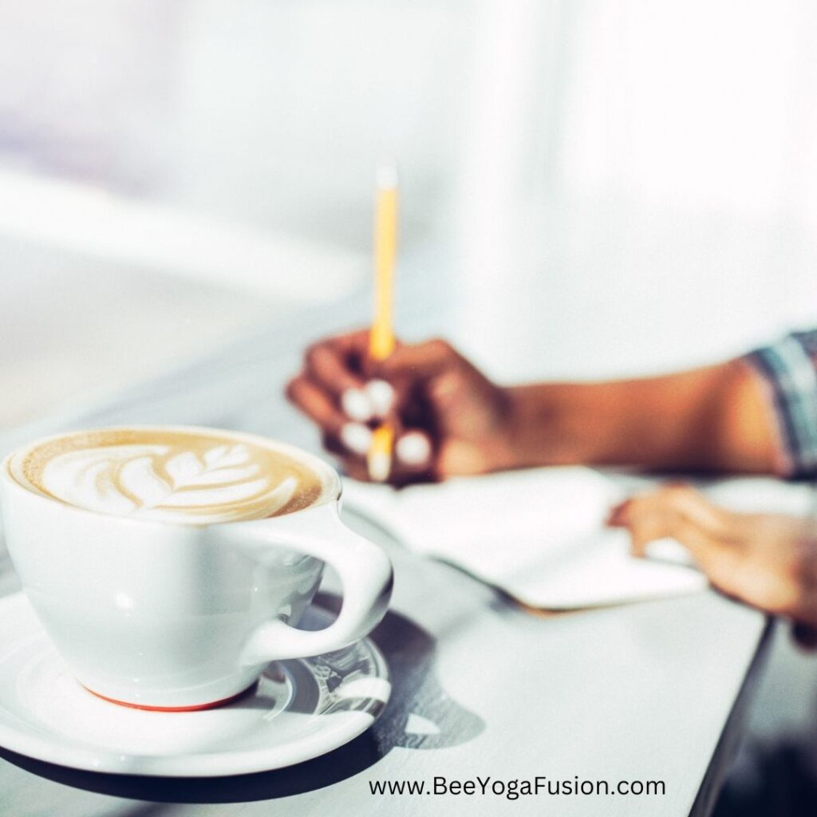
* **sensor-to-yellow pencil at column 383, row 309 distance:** 75cm
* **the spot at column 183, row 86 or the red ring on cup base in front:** the red ring on cup base
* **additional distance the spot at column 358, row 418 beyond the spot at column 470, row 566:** 14cm
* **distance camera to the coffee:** 51cm
